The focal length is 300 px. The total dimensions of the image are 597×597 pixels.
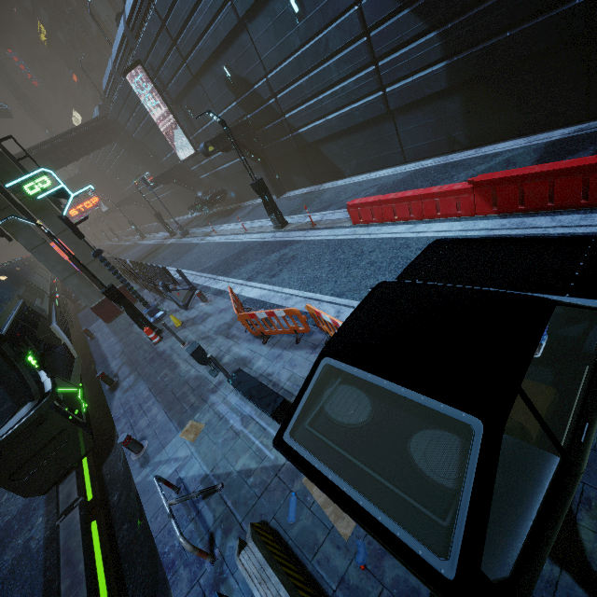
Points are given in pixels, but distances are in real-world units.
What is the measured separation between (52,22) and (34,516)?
6826 cm

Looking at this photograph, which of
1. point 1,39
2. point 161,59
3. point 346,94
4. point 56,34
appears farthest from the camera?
point 1,39

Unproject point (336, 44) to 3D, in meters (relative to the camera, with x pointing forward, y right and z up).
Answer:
(11.88, 1.50, 10.11)

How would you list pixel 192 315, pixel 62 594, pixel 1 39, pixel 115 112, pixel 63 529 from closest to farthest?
pixel 62 594 → pixel 63 529 → pixel 192 315 → pixel 115 112 → pixel 1 39

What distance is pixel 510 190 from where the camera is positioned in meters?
6.98

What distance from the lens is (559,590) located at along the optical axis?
2736mm

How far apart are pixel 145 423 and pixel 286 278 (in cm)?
586

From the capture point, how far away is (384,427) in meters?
2.68

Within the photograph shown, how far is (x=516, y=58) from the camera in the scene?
8.88 m

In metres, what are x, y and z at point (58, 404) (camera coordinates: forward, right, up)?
(8.08, -6.50, -2.87)

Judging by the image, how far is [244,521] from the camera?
4.55m

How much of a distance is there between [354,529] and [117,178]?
5366cm

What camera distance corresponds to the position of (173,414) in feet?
24.3

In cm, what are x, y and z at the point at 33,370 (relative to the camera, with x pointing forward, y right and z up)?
(763, -678, -185)

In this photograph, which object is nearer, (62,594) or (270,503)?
(270,503)

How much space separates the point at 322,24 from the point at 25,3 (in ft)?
215

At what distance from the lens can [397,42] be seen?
10.5m

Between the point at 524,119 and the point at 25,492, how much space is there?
59.3ft

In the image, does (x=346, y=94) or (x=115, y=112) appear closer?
(x=346, y=94)

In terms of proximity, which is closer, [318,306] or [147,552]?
[147,552]

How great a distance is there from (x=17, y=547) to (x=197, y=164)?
2578cm

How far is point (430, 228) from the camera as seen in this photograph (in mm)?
8469

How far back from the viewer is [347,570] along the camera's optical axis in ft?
11.6
